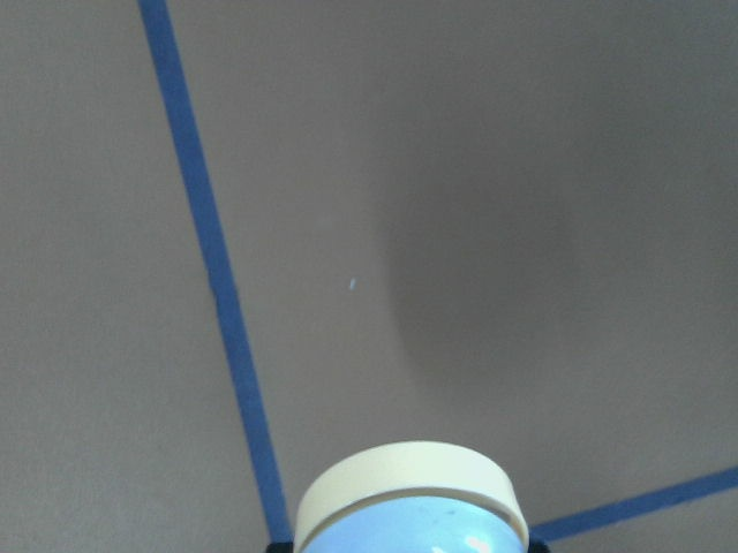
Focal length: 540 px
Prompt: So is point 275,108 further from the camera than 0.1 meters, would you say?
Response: yes

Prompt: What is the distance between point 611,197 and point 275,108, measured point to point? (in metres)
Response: 0.131

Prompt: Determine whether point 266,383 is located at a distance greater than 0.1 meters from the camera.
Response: yes

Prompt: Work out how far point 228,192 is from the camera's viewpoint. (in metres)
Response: 0.195

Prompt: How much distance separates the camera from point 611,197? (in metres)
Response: 0.207

